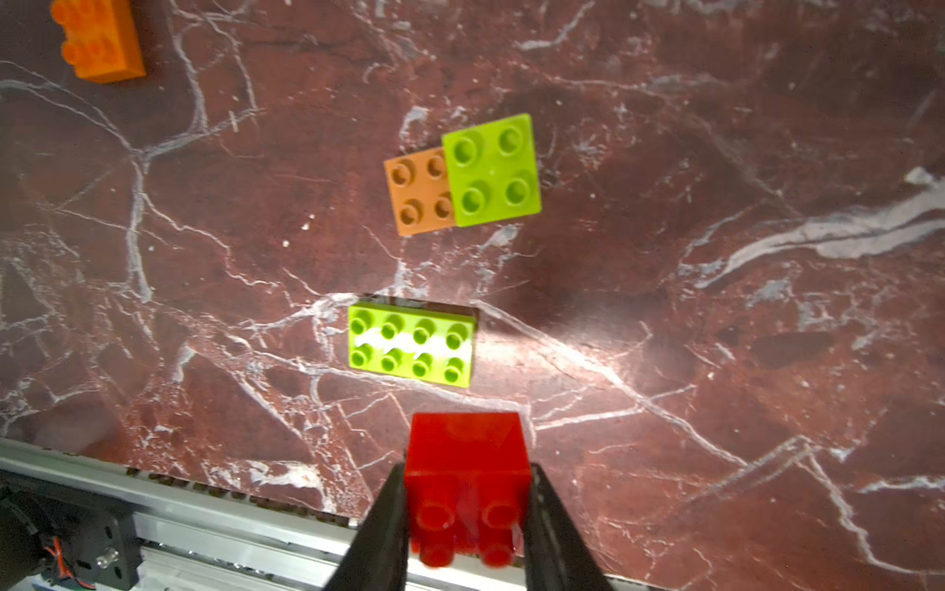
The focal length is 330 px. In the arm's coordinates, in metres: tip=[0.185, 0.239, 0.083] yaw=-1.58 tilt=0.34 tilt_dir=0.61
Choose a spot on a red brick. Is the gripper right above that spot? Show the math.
Red brick: pixel (468, 451)
Going straight down, the gripper lands at: (466, 479)
Error right in the image ≈ 0.001 m
Error up in the image ≈ 0.014 m
Image right, in the arm's axes = (cos(yaw), sin(yaw)) = (cos(-1.58), sin(-1.58)) = (-0.009, -1.000)
Image up, in the arm's axes = (-sin(yaw), cos(yaw)) = (1.000, -0.009)
Move = error right · image right + error up · image up = 0.001 · (-0.009, -1.000) + 0.014 · (1.000, -0.009) = (0.014, -0.001) m
Target = tip + move = (0.185, 0.239) + (0.014, -0.001) = (0.199, 0.238) m
Distance to move = √(0.014² + (-0.001)²) = 0.014 m
Lined up (within 0.02 m)? 0.014 < 0.02, so yes
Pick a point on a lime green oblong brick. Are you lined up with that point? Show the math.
Lime green oblong brick: pixel (412, 344)
Going straight down, the gripper lands at: (466, 479)
Error right in the image ≈ -0.040 m
Error up in the image ≈ 0.014 m
Image right, in the arm's axes = (cos(yaw), sin(yaw)) = (cos(-1.58), sin(-1.58)) = (-0.009, -1.000)
Image up, in the arm's axes = (-sin(yaw), cos(yaw)) = (1.000, -0.009)
Move = error right · image right + error up · image up = -0.040 · (-0.009, -1.000) + 0.014 · (1.000, -0.009) = (0.014, 0.040) m
Target = tip + move = (0.185, 0.239) + (0.014, 0.040) = (0.199, 0.279) m
Distance to move = √(0.014² + 0.040²) = 0.042 m
Lined up (within 0.02 m)? 0.042 ≥ 0.02, so no
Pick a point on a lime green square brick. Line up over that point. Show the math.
Lime green square brick: pixel (490, 170)
Going straight down, the gripper lands at: (466, 479)
Error right in the image ≈ -0.001 m
Error up in the image ≈ 0.085 m
Image right, in the arm's axes = (cos(yaw), sin(yaw)) = (cos(-1.58), sin(-1.58)) = (-0.009, -1.000)
Image up, in the arm's axes = (-sin(yaw), cos(yaw)) = (1.000, -0.009)
Move = error right · image right + error up · image up = -0.001 · (-0.009, -1.000) + 0.085 · (1.000, -0.009) = (0.085, 0.000) m
Target = tip + move = (0.185, 0.239) + (0.085, 0.000) = (0.270, 0.239) m
Distance to move = √(0.085² + 0.000²) = 0.085 m
Lined up before moving (within 0.02 m)? 0.085 ≥ 0.02, so no
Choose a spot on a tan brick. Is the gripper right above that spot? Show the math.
Tan brick: pixel (417, 192)
Going straight down, the gripper lands at: (466, 479)
Error right in the image ≈ -0.036 m
Error up in the image ≈ 0.080 m
Image right, in the arm's axes = (cos(yaw), sin(yaw)) = (cos(-1.58), sin(-1.58)) = (-0.009, -1.000)
Image up, in the arm's axes = (-sin(yaw), cos(yaw)) = (1.000, -0.009)
Move = error right · image right + error up · image up = -0.036 · (-0.009, -1.000) + 0.080 · (1.000, -0.009) = (0.080, 0.035) m
Target = tip + move = (0.185, 0.239) + (0.080, 0.035) = (0.265, 0.274) m
Distance to move = √(0.080² + 0.035²) = 0.087 m
Lined up (within 0.02 m)? 0.087 ≥ 0.02, so no
